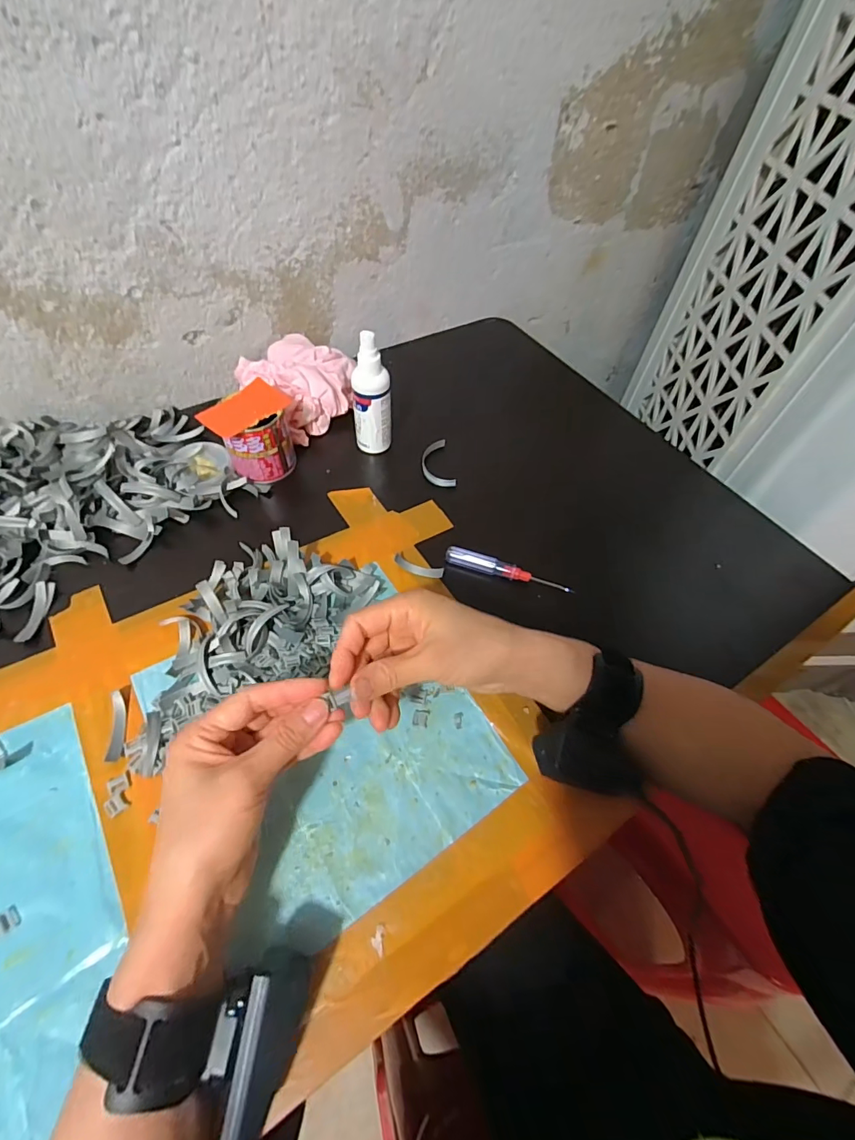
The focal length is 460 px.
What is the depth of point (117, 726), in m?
0.337
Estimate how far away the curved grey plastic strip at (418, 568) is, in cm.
43.0
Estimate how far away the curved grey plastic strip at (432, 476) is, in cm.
51.3
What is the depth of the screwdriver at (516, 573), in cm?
43.3
